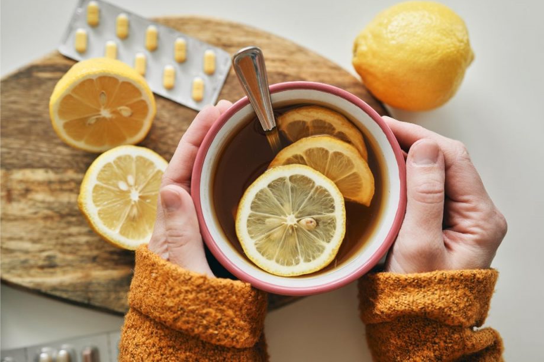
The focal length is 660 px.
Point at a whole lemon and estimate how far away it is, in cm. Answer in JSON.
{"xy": [413, 55], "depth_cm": 40.0}
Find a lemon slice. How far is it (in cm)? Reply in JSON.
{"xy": [292, 220], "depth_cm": 36.6}
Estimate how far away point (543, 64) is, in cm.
47.5
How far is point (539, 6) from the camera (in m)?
0.477
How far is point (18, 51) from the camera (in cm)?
45.3
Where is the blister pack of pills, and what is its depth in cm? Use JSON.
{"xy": [147, 52], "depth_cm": 43.6}
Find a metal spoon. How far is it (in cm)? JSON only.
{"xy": [257, 90], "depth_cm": 33.6}
